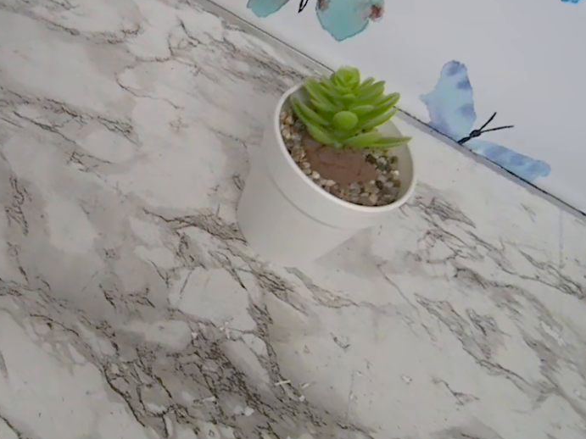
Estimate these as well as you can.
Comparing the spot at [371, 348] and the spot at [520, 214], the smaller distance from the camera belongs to the spot at [371, 348].
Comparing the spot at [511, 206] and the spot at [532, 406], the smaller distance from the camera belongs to the spot at [532, 406].
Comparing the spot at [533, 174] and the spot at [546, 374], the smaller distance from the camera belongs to the spot at [546, 374].
